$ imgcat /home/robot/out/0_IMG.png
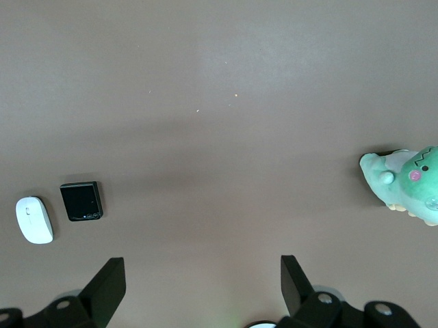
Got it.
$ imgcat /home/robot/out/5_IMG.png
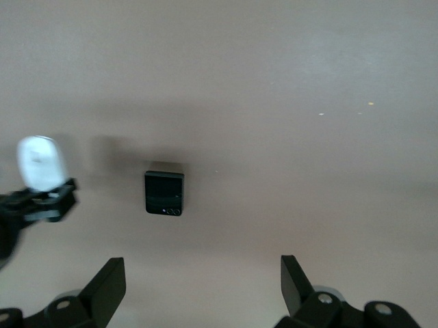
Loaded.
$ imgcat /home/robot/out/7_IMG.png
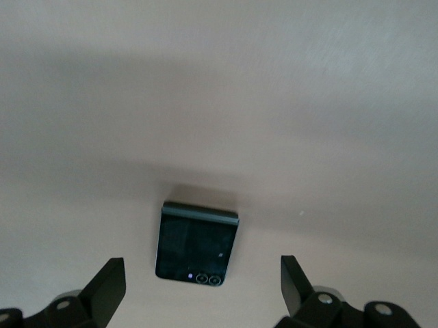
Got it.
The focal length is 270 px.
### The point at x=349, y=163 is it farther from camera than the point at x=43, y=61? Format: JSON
{"estimate": true}

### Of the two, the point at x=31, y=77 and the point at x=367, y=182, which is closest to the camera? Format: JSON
{"estimate": "point at x=31, y=77"}

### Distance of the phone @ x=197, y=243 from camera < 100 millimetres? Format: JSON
{"estimate": false}

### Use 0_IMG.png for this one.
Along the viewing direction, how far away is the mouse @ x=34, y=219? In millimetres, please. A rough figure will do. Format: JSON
{"estimate_mm": 552}

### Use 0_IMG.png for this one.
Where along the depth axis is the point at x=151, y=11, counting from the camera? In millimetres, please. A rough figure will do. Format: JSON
{"estimate_mm": 469}

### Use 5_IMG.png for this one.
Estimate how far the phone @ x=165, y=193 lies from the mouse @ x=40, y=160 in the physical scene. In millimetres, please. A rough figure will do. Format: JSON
{"estimate_mm": 202}

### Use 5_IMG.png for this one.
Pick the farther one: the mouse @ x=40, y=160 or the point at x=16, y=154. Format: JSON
{"estimate": "point at x=16, y=154"}

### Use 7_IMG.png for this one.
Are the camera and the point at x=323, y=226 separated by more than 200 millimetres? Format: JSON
{"estimate": true}

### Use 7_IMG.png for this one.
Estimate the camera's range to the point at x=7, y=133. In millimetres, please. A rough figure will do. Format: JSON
{"estimate_mm": 222}

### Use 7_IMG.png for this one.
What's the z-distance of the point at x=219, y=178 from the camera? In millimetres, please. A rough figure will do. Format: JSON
{"estimate_mm": 239}

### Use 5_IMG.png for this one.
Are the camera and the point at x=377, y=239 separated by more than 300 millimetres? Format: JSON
{"estimate": true}

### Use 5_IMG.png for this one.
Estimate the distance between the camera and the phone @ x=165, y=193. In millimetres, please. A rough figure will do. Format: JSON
{"estimate_mm": 488}

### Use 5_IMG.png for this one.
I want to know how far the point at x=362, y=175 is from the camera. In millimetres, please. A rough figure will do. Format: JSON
{"estimate_mm": 468}

